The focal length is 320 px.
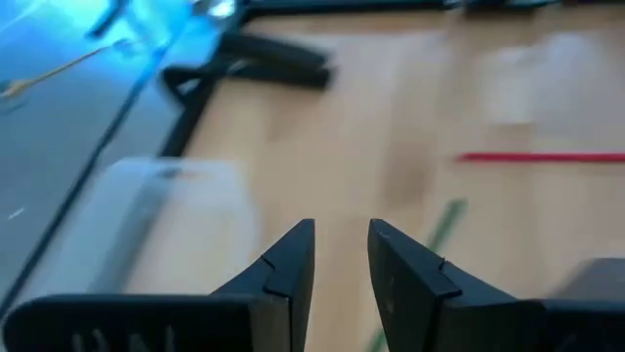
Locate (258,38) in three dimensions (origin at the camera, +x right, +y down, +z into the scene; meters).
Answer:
(-0.072, -0.177, 0.398)

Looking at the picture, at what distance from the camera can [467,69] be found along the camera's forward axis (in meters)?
0.369

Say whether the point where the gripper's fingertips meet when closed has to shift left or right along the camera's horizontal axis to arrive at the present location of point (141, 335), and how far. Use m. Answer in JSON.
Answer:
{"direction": "left", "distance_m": 0.030}

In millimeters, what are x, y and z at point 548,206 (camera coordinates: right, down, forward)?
(206, 25, 276)

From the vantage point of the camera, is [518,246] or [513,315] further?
[518,246]

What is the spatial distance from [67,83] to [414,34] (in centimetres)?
237.6

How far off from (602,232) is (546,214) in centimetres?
4.0

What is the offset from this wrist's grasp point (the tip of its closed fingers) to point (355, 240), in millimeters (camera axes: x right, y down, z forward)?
(28, 38, 187)

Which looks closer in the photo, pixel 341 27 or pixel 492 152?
pixel 492 152

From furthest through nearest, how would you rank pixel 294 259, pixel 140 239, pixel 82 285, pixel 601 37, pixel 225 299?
pixel 601 37 → pixel 140 239 → pixel 82 285 → pixel 294 259 → pixel 225 299

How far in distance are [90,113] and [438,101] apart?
2.057m

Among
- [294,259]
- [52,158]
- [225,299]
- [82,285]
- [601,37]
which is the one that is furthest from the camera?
[52,158]

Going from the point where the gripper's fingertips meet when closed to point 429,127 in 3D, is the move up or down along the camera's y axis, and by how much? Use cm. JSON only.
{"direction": "up", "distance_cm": 7.5}

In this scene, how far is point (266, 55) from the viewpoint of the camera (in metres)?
0.389

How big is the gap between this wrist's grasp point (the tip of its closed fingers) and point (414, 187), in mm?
220

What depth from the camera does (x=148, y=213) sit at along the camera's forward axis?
1.035 ft

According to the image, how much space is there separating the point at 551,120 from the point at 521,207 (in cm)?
10.6

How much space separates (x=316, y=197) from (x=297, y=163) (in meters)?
0.048

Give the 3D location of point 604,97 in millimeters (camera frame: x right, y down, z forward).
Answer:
(292, -83, 317)

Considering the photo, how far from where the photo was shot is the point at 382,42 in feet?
1.379

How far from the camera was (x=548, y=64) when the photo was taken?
13.80 inches

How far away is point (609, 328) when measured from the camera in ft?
0.116

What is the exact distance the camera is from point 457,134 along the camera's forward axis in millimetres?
330

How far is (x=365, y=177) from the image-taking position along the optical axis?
0.327 metres

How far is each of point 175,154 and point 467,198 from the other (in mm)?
328

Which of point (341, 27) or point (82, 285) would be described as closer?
point (82, 285)

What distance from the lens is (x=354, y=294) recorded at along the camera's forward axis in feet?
0.895
